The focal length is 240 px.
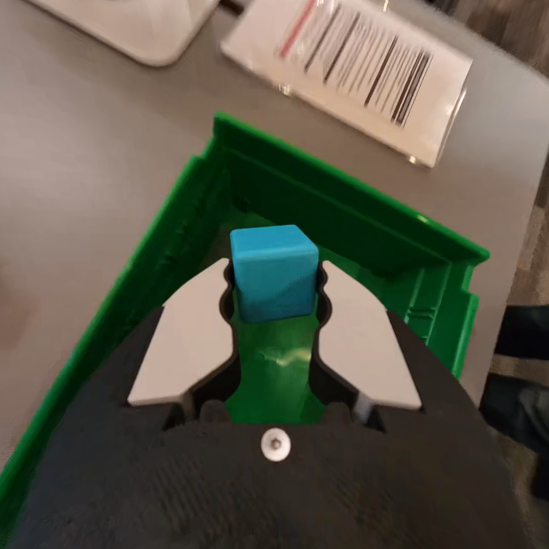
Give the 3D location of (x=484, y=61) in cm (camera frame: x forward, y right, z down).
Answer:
(33.7, 29.2, -29.6)

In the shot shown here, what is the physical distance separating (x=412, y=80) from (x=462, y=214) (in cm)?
18.5

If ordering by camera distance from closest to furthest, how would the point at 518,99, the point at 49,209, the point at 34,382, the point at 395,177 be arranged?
the point at 34,382 → the point at 49,209 → the point at 395,177 → the point at 518,99

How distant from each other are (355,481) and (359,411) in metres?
0.022

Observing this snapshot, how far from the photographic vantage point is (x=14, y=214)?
0.222m

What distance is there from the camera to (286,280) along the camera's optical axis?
0.120 meters

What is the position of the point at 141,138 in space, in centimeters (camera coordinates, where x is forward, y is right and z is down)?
(25.0, -13.5, -13.8)

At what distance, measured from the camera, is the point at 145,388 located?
0.065 metres

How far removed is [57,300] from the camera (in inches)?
8.57

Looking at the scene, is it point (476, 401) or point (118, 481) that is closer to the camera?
point (118, 481)

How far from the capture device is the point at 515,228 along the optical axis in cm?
30.4

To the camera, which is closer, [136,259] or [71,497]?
[71,497]

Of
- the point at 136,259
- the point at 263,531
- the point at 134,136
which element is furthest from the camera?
the point at 134,136

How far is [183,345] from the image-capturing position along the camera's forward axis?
0.254ft

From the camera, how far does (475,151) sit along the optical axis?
0.312 m

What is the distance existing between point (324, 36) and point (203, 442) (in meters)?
0.421

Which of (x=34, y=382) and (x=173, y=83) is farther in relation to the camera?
(x=173, y=83)

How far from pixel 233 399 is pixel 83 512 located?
20.0 cm

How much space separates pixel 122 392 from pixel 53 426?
0.360 feet

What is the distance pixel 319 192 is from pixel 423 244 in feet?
0.298

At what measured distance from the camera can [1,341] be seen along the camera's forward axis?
0.679ft

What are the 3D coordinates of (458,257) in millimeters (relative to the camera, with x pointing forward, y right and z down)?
(184, 141, -13)

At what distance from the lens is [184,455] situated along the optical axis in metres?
0.048
